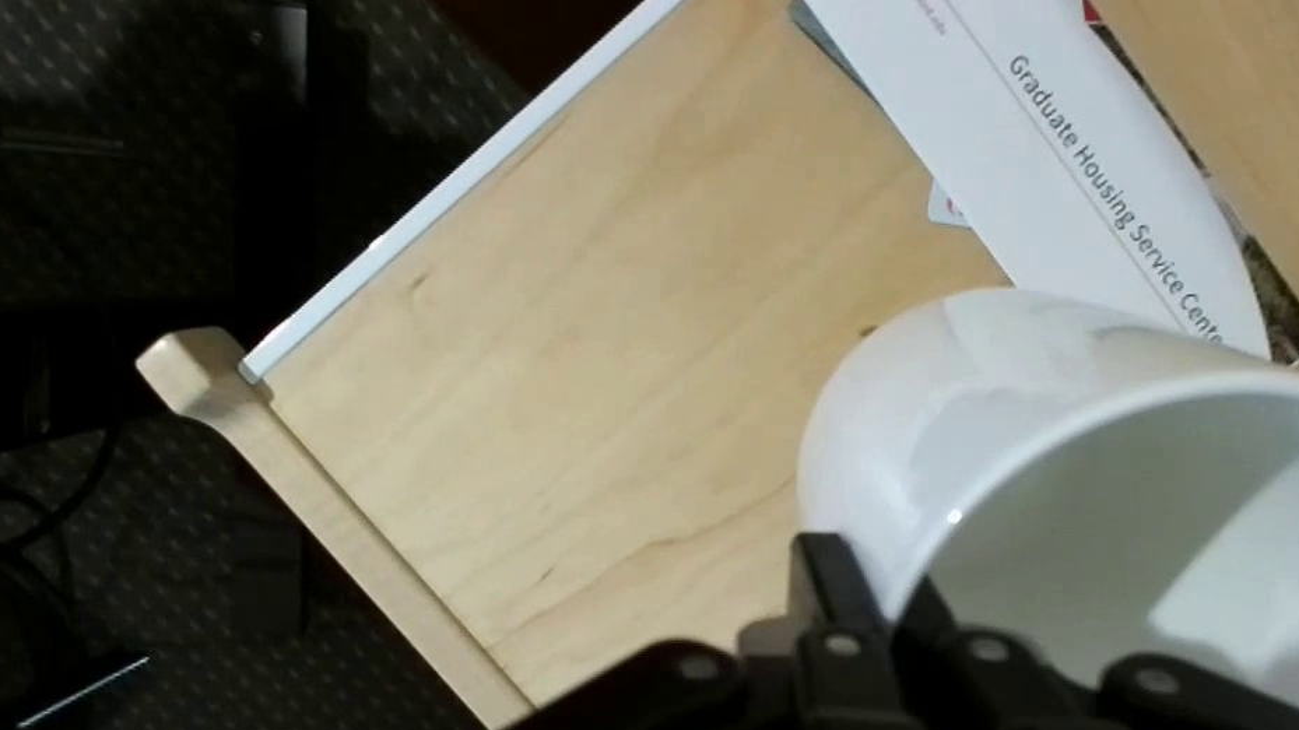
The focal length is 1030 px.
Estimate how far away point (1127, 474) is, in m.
0.205
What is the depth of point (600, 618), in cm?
38.1
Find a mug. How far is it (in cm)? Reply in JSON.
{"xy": [1200, 539], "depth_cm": 19.9}
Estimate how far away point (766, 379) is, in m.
0.360
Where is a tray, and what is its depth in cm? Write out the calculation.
Pixel: (571, 397)
Endpoints: (340, 562), (926, 174)
Apparent size = sqrt((926 - 340)^2 + (562 - 174)^2) = 703 px
Physical size ≈ 24.9 cm
Depth = focal length * physical size / apparent size = 1030 * 24.9 / 703 = 36.5 cm
